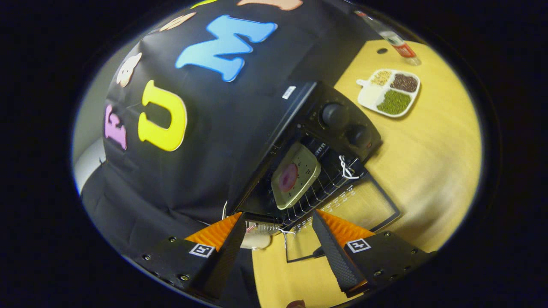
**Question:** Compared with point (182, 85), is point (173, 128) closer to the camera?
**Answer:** no

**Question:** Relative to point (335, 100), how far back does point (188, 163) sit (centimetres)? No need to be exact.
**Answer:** 35 cm

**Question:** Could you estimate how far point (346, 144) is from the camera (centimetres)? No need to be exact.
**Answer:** 19 cm

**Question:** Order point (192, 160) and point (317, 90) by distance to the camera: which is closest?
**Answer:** point (317, 90)

